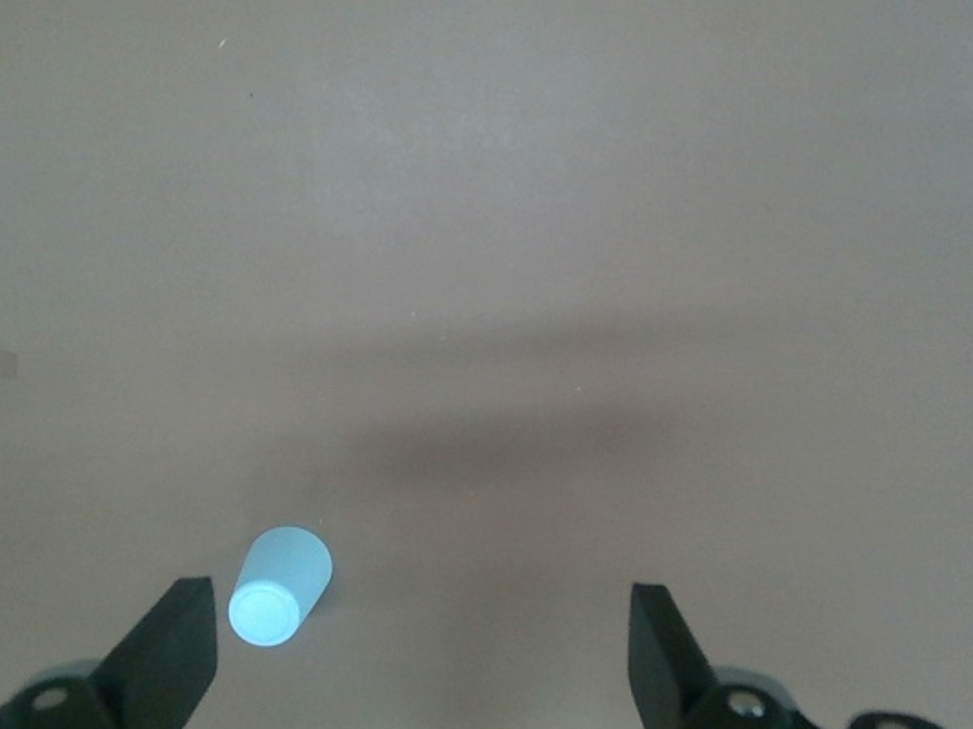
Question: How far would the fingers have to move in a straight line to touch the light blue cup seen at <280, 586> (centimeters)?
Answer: 42.7 centimeters.

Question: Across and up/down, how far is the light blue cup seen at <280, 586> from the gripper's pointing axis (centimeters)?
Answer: Left: 13.7 centimeters, then down: 17.4 centimeters.

